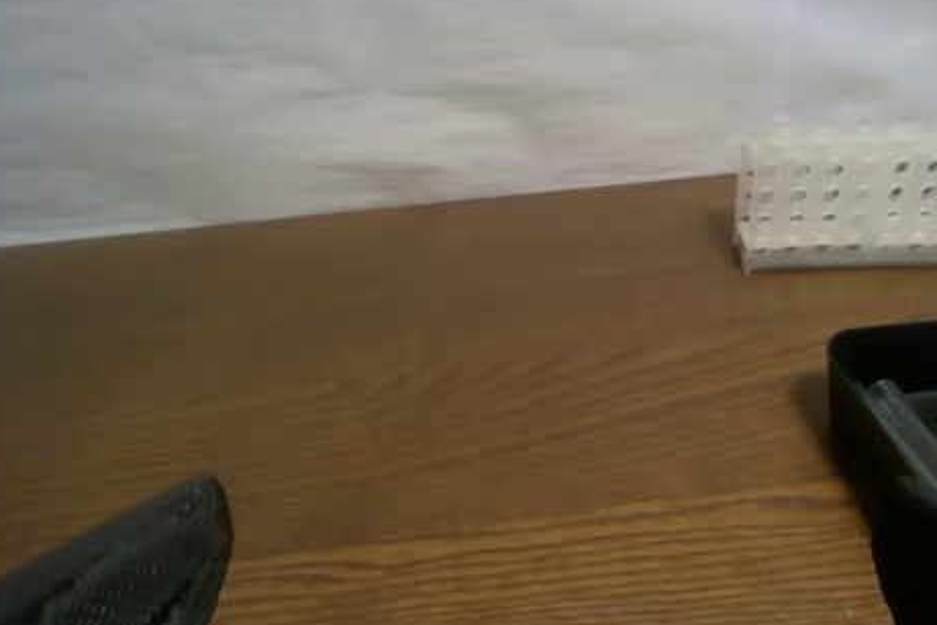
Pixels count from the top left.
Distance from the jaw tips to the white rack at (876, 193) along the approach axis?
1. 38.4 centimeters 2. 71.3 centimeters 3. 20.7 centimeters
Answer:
1
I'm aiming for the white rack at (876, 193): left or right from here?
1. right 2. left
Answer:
1
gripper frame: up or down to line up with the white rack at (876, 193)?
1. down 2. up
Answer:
1
